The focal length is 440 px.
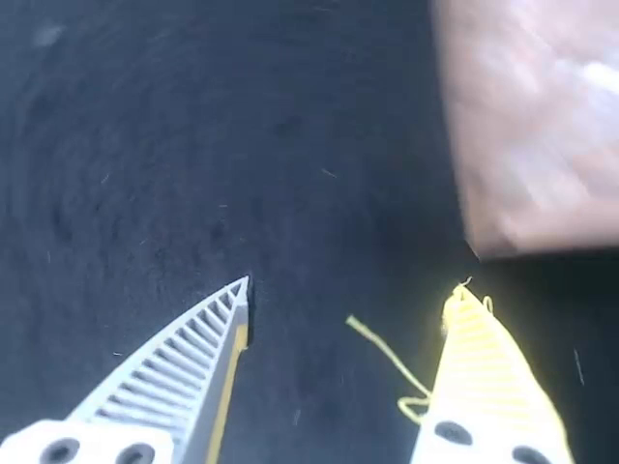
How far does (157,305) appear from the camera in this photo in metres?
0.207

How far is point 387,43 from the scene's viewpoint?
0.686 feet

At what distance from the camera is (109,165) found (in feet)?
0.731

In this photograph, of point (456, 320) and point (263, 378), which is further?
point (263, 378)

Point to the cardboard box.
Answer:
(532, 127)

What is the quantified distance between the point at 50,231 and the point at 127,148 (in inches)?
2.24

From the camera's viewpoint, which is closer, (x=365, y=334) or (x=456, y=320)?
(x=456, y=320)

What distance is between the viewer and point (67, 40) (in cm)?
23.9

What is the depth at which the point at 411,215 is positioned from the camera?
0.194m

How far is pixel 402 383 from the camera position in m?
0.183

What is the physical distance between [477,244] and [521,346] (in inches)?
1.74

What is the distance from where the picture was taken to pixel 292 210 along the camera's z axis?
0.203 meters

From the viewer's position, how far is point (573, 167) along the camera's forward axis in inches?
7.26

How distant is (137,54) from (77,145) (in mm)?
57

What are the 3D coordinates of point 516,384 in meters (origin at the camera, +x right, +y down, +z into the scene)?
(0.044, 0.032, 0.089)

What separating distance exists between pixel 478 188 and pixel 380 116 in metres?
0.054

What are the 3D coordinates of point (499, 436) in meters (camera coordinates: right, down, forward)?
(0.034, 0.035, 0.074)

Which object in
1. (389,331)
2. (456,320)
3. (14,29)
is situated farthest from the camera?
(14,29)
